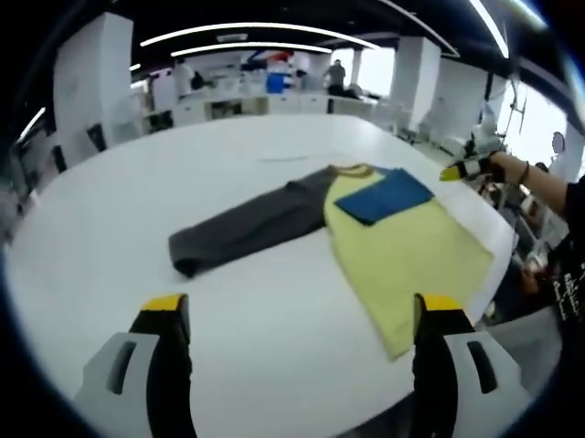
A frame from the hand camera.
Q1. How far from the camera would you say the gray sleeve at <247, 224> is?
A1. Roughly 323 millimeters from the viewpoint.

Q2. Find the real distance, not the image one, between the gray sleeve at <247, 224> and the spot at pixel <193, 97>.
A2. Close to 2672 millimeters.

Q3. So how far away from us is the spot at pixel <392, 237> in this picture?
A3. It's 325 millimeters away.

Q4. At what distance from the camera does the spot at pixel <154, 281> appear?
A4. That's 216 millimeters.

Q5. So which is further, the spot at pixel <193, 97> or the spot at pixel <368, 130>?
A5. The spot at pixel <193, 97> is deeper.

Q6. Which object has the greater depth, the spot at pixel <439, 95> or the spot at pixel <268, 88>?
A6. The spot at pixel <439, 95> is farther.

Q7. Let me check the distance from the spot at pixel <268, 88> to the spot at pixel <439, 95>.
A7. The distance is about 4205 millimeters.

